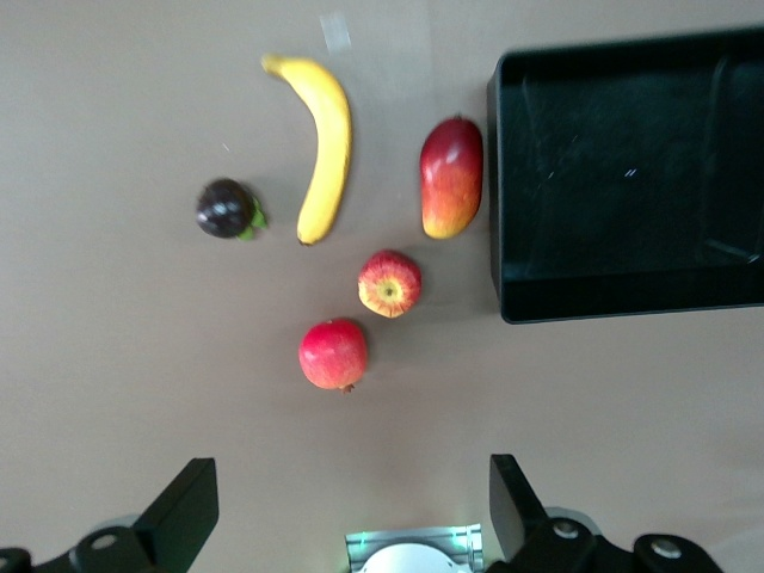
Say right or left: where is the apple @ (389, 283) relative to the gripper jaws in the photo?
Right.

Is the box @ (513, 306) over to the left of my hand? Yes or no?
No.

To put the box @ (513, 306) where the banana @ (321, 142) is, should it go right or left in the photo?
Left.

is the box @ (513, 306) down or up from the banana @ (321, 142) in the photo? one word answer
Down.

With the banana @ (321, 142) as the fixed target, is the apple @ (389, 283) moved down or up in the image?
Up.

